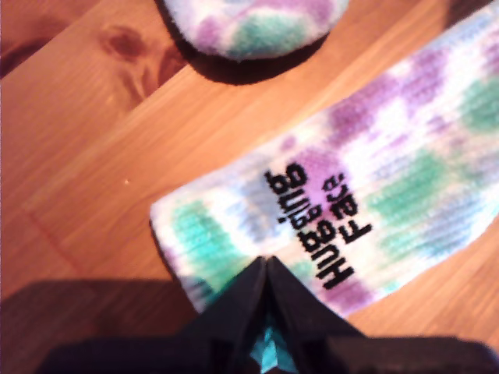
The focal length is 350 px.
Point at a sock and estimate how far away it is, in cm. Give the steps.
Position in the image: (378, 187)
Opposite edges: (321, 111), (418, 273)
Apparent size = sqrt((418 - 321)^2 + (273 - 111)^2) = 189 px
Physical size: about 6.5 cm
Depth = focal length * physical size / apparent size = 350 * 6.5 / 189 = 12.0 cm
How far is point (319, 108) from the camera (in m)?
0.13
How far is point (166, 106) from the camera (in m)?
0.12
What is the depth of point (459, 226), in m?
0.12
